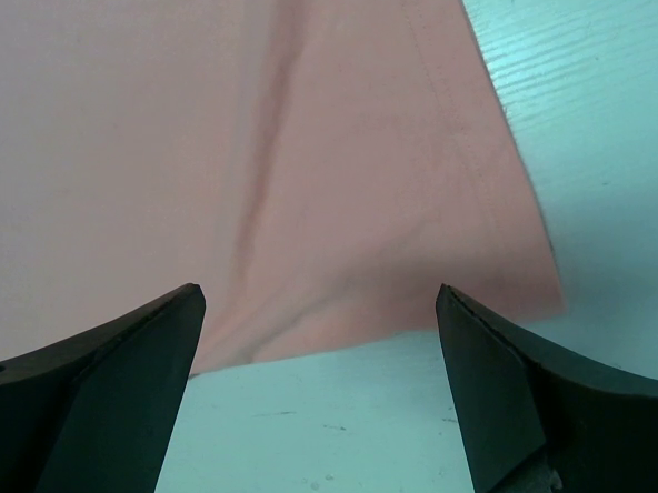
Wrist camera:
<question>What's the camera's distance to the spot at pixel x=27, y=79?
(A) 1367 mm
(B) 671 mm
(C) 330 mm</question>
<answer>C</answer>
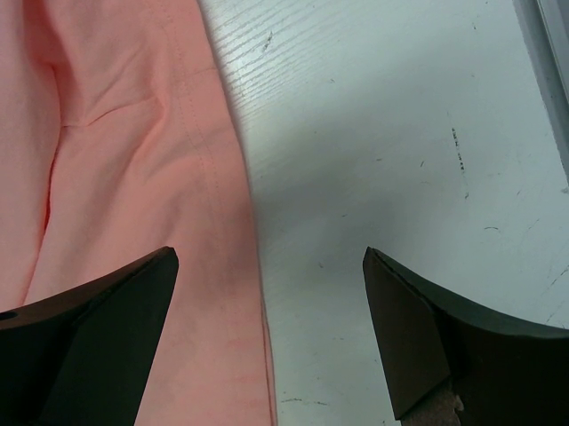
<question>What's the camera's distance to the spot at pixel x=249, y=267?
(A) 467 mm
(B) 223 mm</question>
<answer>B</answer>
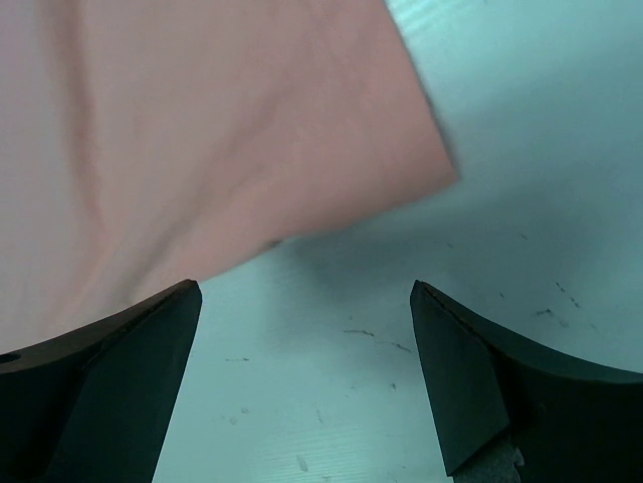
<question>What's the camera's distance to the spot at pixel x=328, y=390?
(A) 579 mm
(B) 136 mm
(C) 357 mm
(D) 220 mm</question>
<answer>D</answer>
